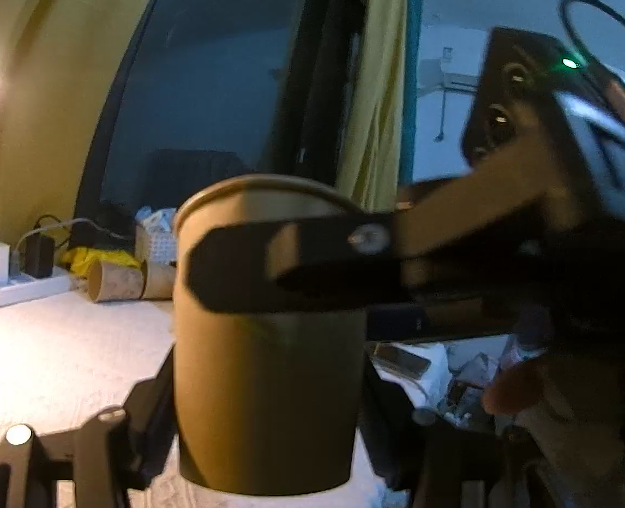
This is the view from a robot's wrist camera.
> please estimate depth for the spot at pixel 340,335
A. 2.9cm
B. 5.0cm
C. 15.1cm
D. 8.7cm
D. 8.7cm
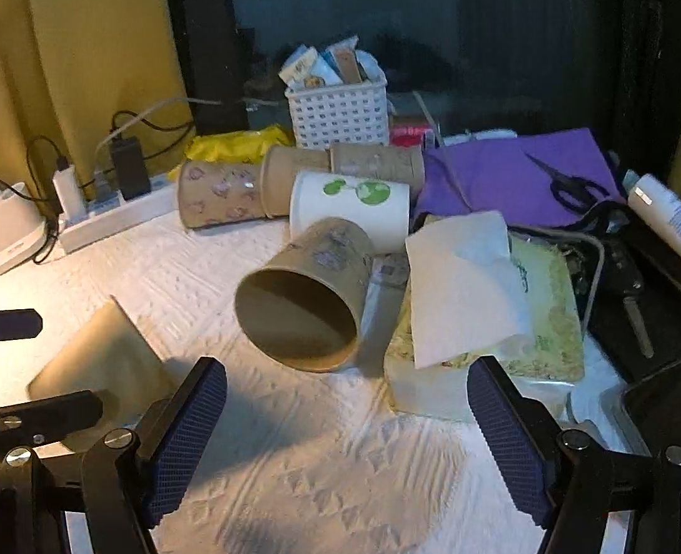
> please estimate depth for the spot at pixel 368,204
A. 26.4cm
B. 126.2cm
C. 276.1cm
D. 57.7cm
A. 26.4cm
